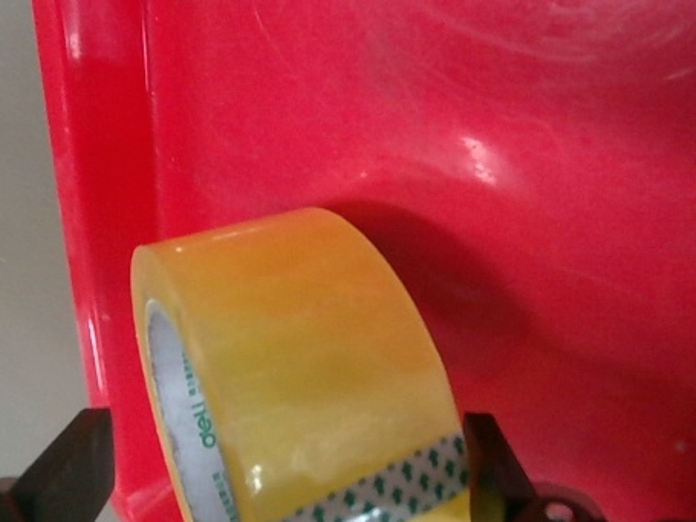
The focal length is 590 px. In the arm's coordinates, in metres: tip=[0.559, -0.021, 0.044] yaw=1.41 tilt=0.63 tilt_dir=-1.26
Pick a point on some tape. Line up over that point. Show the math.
Tape: at (299, 346)
Spot straight below the gripper: (373, 344)
Offset right in the image ≈ 0.018 m, ignoring height (the point only appears left of the landing spot because of the viewpoint)
Offset up in the image ≈ 0.044 m
Image right, in the arm's axes = (cos(yaw), sin(yaw)) = (cos(1.41), sin(1.41)) = (0.160, 0.987)
Image up, in the arm's axes = (-sin(yaw), cos(yaw)) = (-0.987, 0.160)
Move = offset right × image right + offset up × image up = 0.018 × (0.160, 0.987) + 0.044 × (-0.987, 0.160) = (-0.041, 0.025) m
Goal = tip + move = (0.559, -0.021) + (-0.041, 0.025) = (0.518, 0.004) m
Distance to move = √((-0.041)² + 0.025²) = 0.048 m
Lined up already (within 0.02 m)? 0.048 ≥ 0.02, so no
